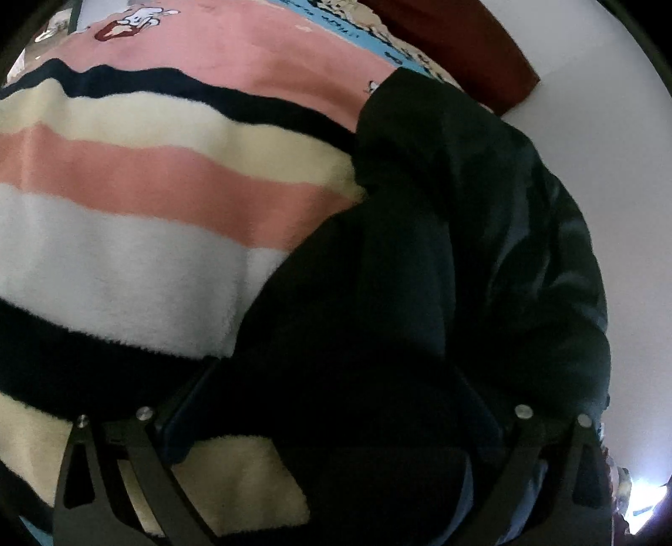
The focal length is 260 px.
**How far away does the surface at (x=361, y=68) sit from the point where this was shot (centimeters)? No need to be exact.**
In this image, the depth of the surface at (x=361, y=68) is roughly 32 cm.

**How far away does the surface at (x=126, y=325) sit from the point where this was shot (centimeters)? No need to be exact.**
In this image, the depth of the surface at (x=126, y=325) is roughly 6 cm.

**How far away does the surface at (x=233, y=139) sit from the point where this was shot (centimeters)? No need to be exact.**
In this image, the depth of the surface at (x=233, y=139) is roughly 11 cm.

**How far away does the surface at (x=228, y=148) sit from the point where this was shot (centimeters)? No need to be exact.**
In this image, the depth of the surface at (x=228, y=148) is roughly 11 cm.

